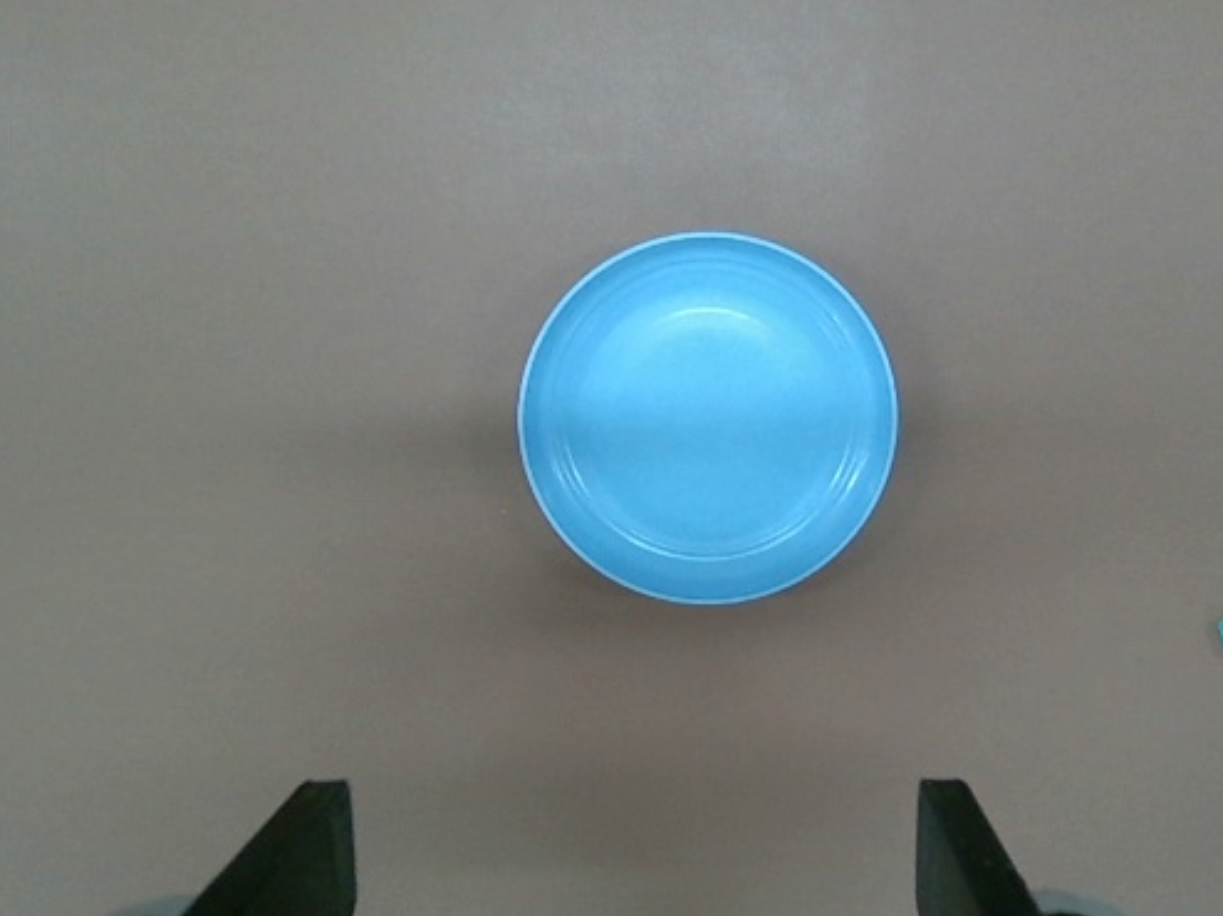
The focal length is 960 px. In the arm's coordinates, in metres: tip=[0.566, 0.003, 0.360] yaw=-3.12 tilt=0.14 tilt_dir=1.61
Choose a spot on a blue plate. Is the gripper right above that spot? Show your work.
Blue plate: at (709, 414)
Spot straight below the gripper: (677, 399)
Error right in the image ≈ 0.017 m
Error up in the image ≈ -0.008 m
Image right, in the arm's axes = (cos(yaw), sin(yaw)) = (cos(-3.12), sin(-3.12)) = (-1.000, -0.022)
Image up, in the arm's axes = (-sin(yaw), cos(yaw)) = (0.022, -1.000)
Move = error right * image right + error up * image up = 0.017 * (-1.000, -0.022) + (-0.008) * (0.022, -1.000) = (-0.017, 0.008) m
Goal = tip + move = (0.566, 0.003) + (-0.017, 0.008) = (0.549, 0.011) m
Distance to move = sqrt((-0.017)^2 + 0.008^2) = 0.019 m
Lined up (within 0.02 m)? 0.019 < 0.02, so yes
